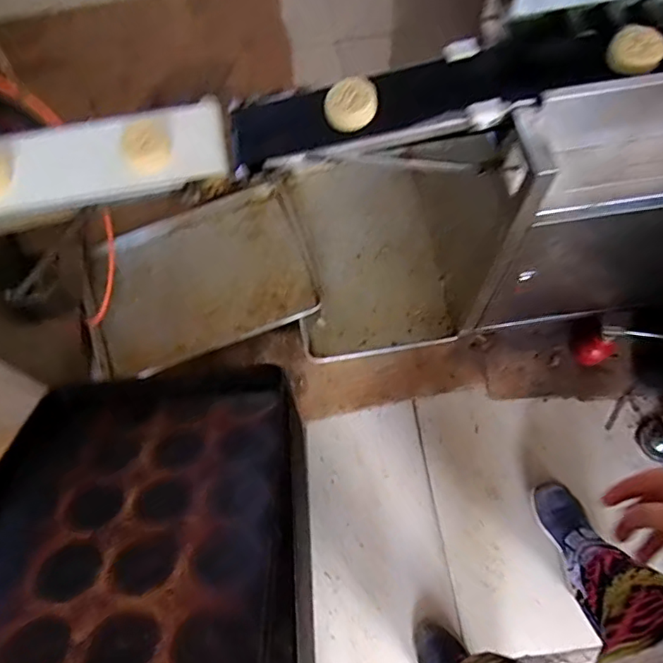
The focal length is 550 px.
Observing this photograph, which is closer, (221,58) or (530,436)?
(530,436)

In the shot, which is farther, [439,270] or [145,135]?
[439,270]

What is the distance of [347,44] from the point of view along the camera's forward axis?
67.87 inches

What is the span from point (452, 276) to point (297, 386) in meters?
0.47

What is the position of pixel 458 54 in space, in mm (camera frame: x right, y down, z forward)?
(186, -408, 840)

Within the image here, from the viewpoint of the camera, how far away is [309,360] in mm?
1401

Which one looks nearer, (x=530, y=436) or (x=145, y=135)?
(x=145, y=135)

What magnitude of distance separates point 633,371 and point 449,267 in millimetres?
519

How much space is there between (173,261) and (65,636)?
3.633 feet

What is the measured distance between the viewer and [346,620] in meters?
1.18

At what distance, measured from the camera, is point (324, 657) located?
3.772 ft

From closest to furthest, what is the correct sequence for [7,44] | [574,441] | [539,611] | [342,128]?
1. [342,128]
2. [539,611]
3. [574,441]
4. [7,44]

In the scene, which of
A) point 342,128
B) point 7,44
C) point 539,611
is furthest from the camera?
point 7,44

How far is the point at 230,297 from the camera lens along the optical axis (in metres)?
1.46

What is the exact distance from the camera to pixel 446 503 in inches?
50.34

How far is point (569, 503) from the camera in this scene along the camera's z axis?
115.6 centimetres

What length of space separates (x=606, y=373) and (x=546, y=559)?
1.574 ft

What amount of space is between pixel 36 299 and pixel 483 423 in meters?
1.01

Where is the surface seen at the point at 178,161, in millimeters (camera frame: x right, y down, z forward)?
(-236, -260, 850)

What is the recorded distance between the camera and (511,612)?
3.862ft

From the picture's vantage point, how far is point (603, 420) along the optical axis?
4.362 feet

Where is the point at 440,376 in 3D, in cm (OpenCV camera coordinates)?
(27.3, 11.5, 138.8)

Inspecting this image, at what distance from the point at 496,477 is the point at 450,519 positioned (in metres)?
0.15
